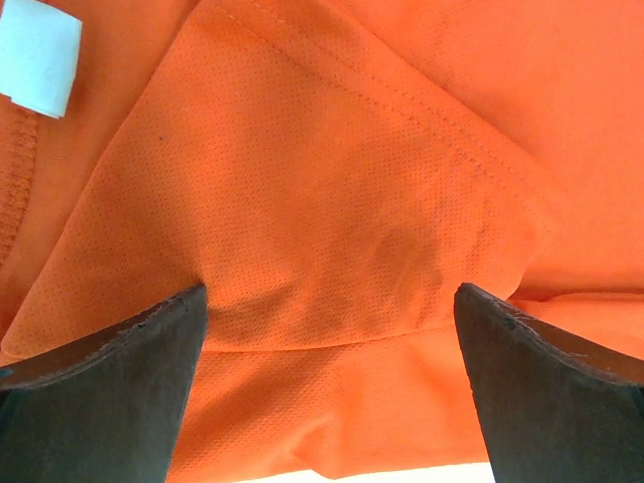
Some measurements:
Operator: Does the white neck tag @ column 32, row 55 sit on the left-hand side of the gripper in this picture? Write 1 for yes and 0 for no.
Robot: 1
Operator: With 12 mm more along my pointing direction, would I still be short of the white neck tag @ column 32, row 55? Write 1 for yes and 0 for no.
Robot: 1
